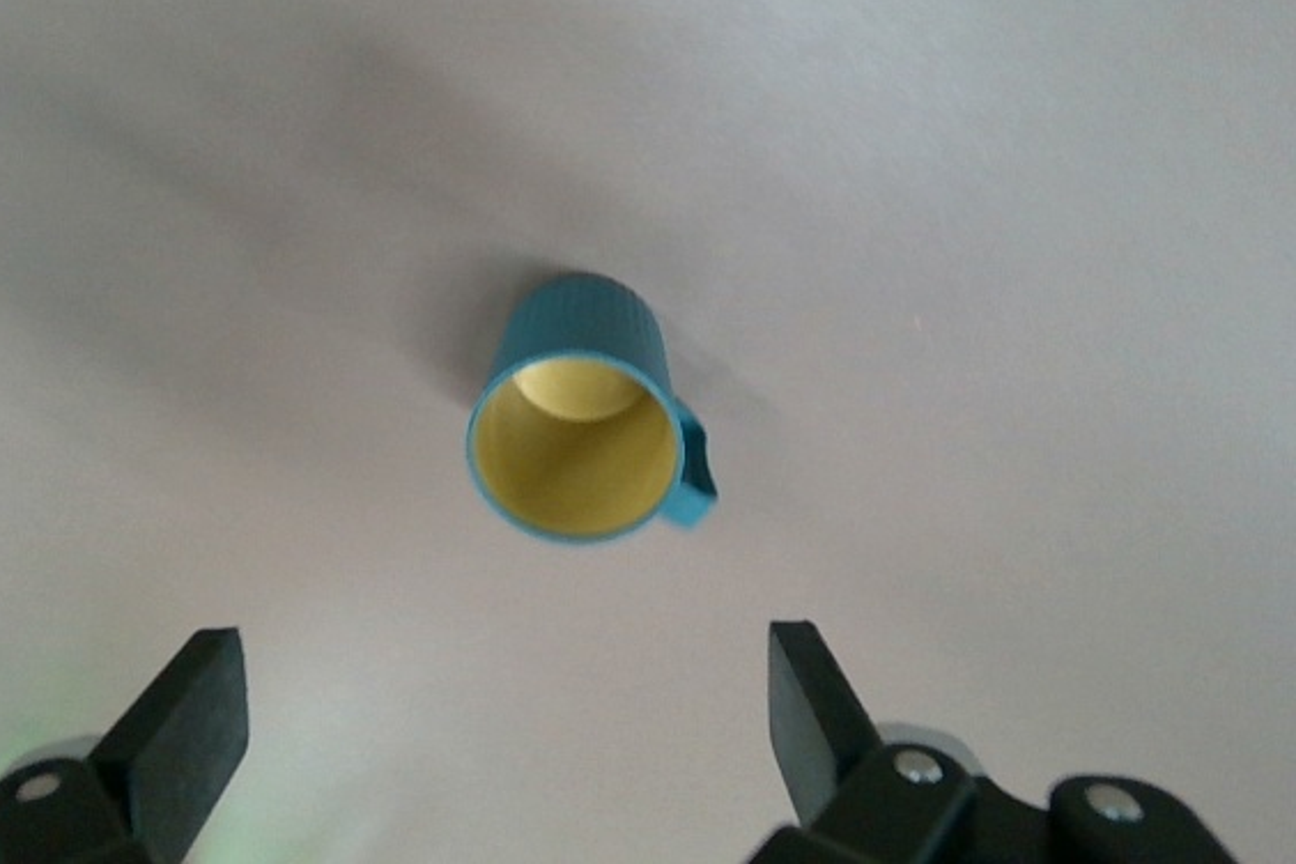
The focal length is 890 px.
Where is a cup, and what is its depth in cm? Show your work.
Position in the image: (584, 440)
Opposite edges: (559, 278), (602, 539)
Span in pixels = √((602 - 559)² + (539 - 278)²) = 265 px
Physical span ≈ 11.4 cm
Distance = focal length × physical span / span in pixels = 890 × 11.4 / 265 = 38.3 cm
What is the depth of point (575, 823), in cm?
52.8
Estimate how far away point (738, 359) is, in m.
0.41
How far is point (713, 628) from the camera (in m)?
0.47
